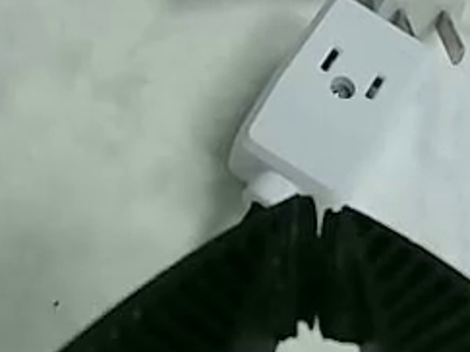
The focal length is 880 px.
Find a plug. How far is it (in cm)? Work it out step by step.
Location: (312, 136)
Opposite edges: (271, 81), (380, 147)
Apparent size = sqrt((380 - 271)^2 + (147 - 81)^2) = 127 px
True size: about 3.1 cm
Distance = focal length * true size / apparent size = 880 * 3.1 / 127 = 21.5 cm
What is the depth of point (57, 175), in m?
0.211
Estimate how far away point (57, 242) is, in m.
0.203
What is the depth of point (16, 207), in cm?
20.4
